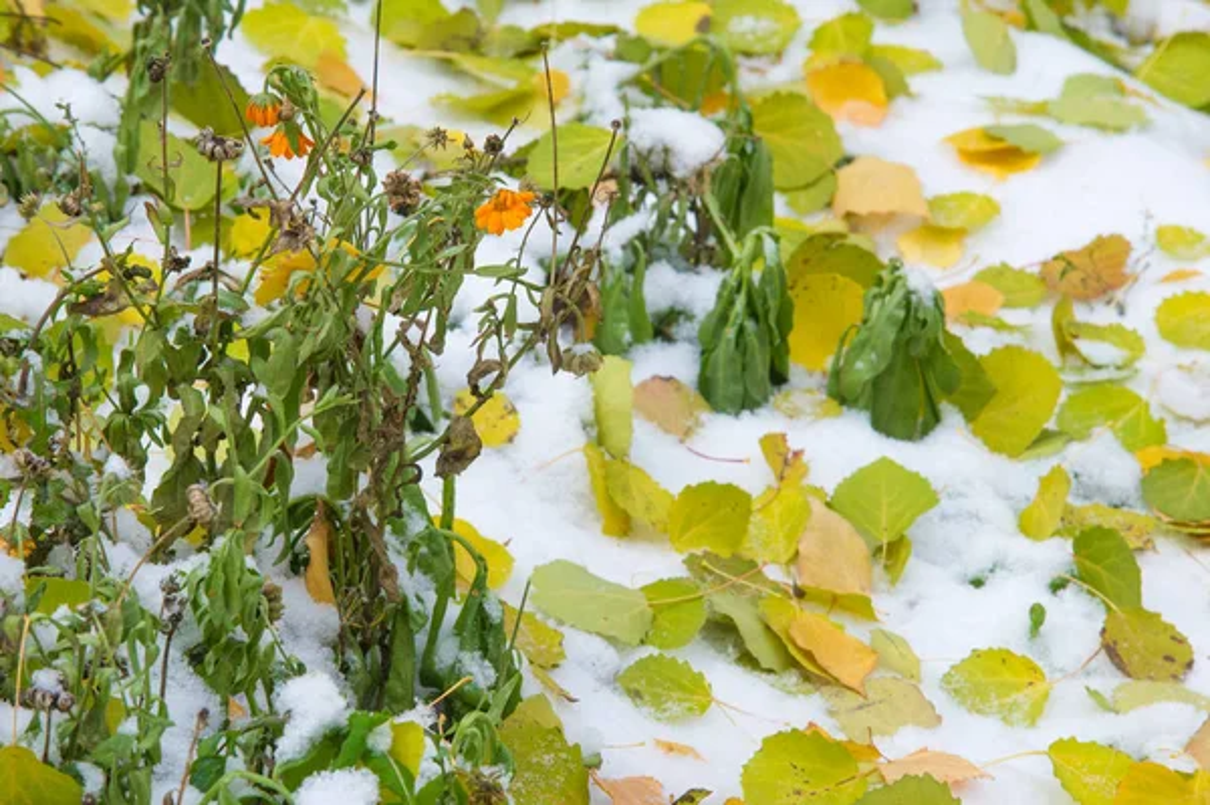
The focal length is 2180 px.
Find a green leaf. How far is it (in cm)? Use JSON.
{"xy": [591, 602], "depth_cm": 103.3}
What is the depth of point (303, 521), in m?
0.936
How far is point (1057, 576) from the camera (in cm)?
110.8
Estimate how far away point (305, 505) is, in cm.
92.9
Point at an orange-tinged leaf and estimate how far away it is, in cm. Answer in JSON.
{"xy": [932, 767], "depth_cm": 97.4}
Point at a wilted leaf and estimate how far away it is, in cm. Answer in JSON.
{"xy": [999, 686], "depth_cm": 104.3}
